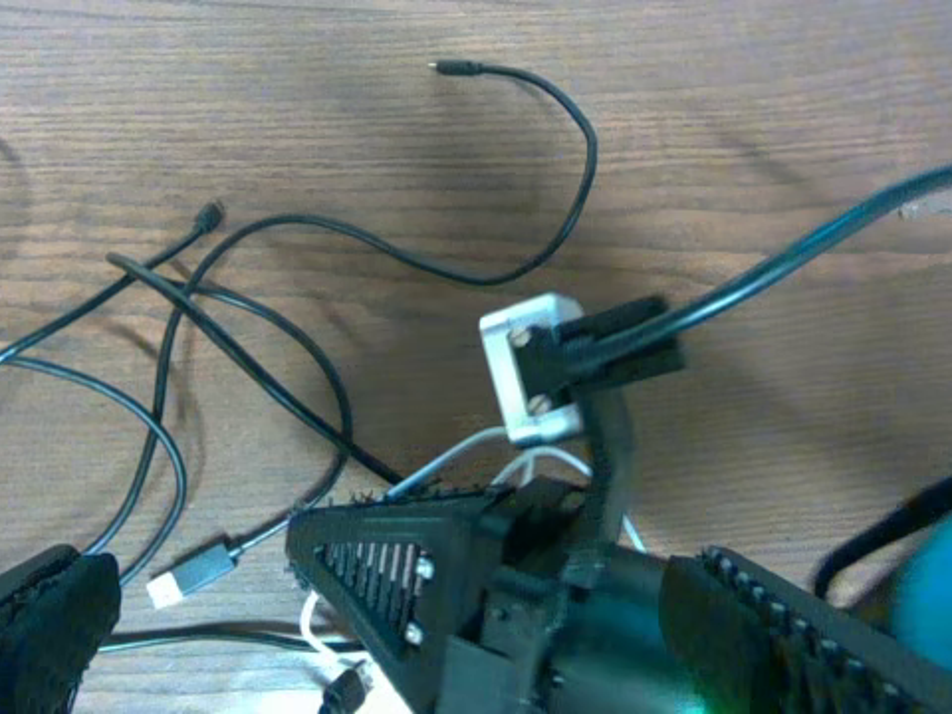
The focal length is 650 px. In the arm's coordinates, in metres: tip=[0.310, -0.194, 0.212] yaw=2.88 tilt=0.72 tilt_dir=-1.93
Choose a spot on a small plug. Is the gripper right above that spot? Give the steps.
Small plug: at (457, 68)
Where the gripper would land: (358, 554)
Offset right in the image ≈ 0.054 m
Offset up in the image ≈ 0.263 m
Image right, in the arm's axes = (cos(yaw), sin(yaw)) = (cos(2.88), sin(2.88)) = (-0.966, 0.259)
Image up, in the arm's axes = (-sin(yaw), cos(yaw)) = (-0.259, -0.966)
Move = offset right · image right + offset up · image up = 0.054 · (-0.966, 0.259) + 0.263 · (-0.259, -0.966) = (-0.120, -0.240) m
New position = tip + move = (0.310, -0.194) + (-0.120, -0.240) = (0.190, -0.434) m
Distance to move = √((-0.120)² + (-0.240)²) = 0.268 m
Lined up (within 0.02 m)? 0.268 ≥ 0.02, so no
